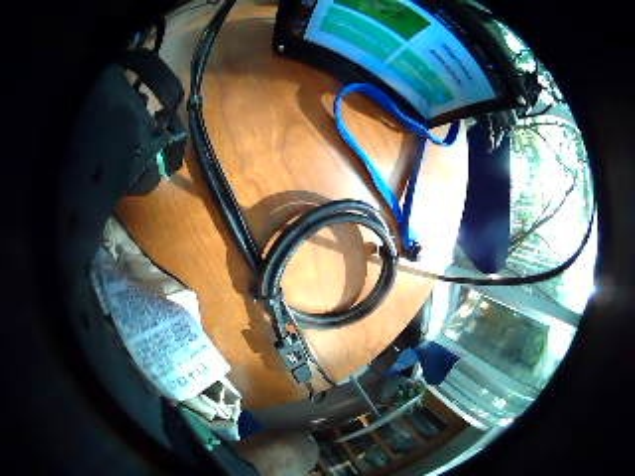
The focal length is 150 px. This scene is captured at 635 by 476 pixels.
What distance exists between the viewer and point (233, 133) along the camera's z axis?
11.1 centimetres

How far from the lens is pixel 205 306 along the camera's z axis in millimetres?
113

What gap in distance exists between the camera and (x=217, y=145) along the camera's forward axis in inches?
4.22

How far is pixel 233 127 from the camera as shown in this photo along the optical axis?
11.0cm
